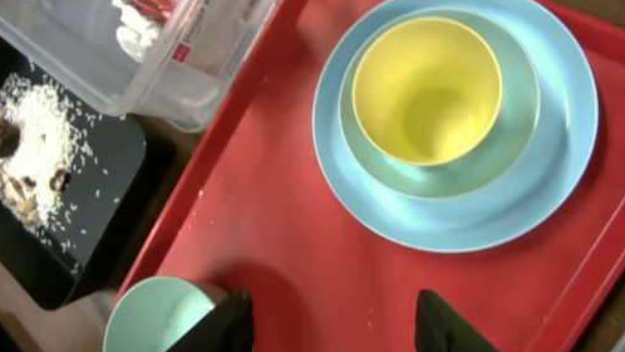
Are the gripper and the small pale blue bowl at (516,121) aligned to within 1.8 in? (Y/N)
N.

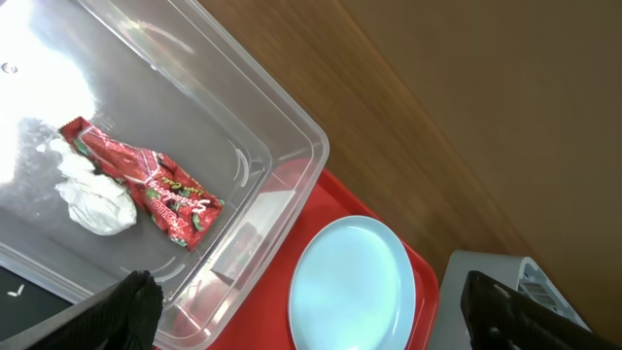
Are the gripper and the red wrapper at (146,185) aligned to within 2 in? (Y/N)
N.

